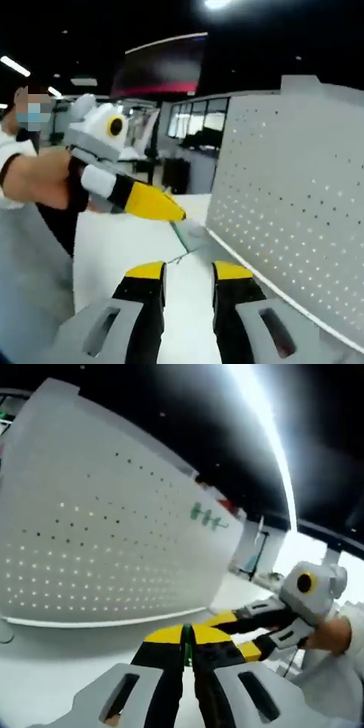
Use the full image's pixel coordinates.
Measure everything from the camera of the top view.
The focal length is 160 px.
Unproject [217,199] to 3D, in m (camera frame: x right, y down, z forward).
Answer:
(0.091, 0.046, 0.407)

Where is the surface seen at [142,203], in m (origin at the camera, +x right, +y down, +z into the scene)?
(-0.032, 0.017, 0.127)

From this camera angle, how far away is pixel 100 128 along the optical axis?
0.524ft

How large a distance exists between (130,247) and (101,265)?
86mm

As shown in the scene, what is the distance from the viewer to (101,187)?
12.6 centimetres

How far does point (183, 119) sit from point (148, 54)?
485.0 cm

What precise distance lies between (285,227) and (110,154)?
0.304 meters

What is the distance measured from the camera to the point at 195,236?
0.410 metres

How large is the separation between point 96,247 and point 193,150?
2.512m

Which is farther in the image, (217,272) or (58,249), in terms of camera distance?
(58,249)

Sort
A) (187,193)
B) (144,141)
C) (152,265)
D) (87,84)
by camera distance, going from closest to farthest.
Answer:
(152,265)
(144,141)
(187,193)
(87,84)

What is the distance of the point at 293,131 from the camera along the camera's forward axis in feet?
0.722

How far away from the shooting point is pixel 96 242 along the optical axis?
31.7 cm

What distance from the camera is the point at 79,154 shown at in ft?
0.454

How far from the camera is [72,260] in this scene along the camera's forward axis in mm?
254

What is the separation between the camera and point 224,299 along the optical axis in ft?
0.199

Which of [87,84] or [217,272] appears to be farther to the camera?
[87,84]
